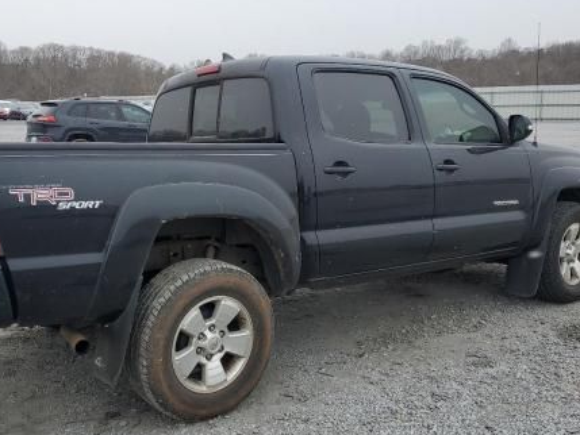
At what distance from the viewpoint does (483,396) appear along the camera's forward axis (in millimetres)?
3516

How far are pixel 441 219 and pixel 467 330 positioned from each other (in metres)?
0.87

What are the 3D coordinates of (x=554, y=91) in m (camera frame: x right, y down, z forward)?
(19.44, -9.26, 50.24)

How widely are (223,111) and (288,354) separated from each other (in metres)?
1.59

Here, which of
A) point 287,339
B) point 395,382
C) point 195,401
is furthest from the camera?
point 287,339

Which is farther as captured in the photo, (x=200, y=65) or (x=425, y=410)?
(x=200, y=65)

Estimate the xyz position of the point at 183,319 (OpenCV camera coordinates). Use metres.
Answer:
(-0.51, 0.49, 3.05)

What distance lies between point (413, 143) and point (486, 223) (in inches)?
34.0

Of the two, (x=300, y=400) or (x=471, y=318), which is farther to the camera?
(x=471, y=318)

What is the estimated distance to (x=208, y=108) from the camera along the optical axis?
4197 millimetres

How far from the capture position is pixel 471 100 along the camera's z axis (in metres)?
4.84

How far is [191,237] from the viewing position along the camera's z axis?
11.2 ft

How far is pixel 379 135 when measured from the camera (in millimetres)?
4079

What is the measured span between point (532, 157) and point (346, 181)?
1.95m

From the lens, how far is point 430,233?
4.23 metres

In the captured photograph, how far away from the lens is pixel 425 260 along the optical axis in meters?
4.31

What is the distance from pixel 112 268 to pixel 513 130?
129 inches

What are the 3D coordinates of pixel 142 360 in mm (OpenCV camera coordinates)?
(-682, 661, 2942)

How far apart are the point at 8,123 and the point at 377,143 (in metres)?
46.6

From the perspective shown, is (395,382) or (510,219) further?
(510,219)

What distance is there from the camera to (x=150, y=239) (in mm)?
2957

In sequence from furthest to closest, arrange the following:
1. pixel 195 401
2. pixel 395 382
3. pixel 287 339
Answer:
1. pixel 287 339
2. pixel 395 382
3. pixel 195 401

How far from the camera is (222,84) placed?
161 inches
